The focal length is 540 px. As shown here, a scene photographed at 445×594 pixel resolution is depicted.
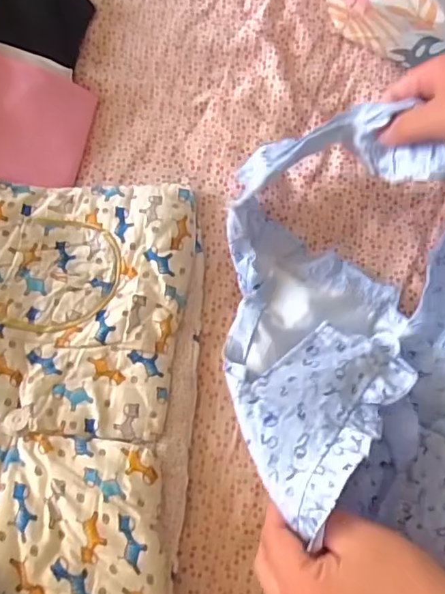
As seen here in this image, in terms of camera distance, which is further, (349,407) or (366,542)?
(349,407)

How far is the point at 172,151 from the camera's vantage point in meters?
0.458

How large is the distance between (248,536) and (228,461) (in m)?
0.051

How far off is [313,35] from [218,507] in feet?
1.356

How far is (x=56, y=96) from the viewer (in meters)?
0.441

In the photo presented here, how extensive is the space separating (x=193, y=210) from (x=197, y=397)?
0.144m

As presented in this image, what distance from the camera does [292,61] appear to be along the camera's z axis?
0.481m

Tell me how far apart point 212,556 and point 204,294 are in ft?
0.609

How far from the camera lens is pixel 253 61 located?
0.479 metres

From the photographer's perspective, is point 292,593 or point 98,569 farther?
point 98,569

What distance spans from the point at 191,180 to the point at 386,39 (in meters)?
0.212

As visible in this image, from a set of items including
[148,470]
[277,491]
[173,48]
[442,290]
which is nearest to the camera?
[277,491]

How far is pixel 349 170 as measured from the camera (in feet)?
1.497

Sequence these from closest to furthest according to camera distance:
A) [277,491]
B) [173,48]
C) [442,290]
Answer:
[277,491], [442,290], [173,48]

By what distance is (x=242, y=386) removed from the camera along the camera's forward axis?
1.153ft

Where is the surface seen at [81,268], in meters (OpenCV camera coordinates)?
(-0.105, -0.021, 0.399)

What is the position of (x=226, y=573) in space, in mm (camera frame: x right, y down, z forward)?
(3, 189, 379)

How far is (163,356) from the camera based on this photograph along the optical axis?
391 mm

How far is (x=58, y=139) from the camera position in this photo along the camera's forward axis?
1.448 ft

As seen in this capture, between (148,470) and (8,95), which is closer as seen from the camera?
(148,470)

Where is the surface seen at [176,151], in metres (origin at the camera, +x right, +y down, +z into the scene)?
(-0.040, -0.125, 0.458)

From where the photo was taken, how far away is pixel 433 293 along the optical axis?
1.328 ft

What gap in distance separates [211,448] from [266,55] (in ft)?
1.110
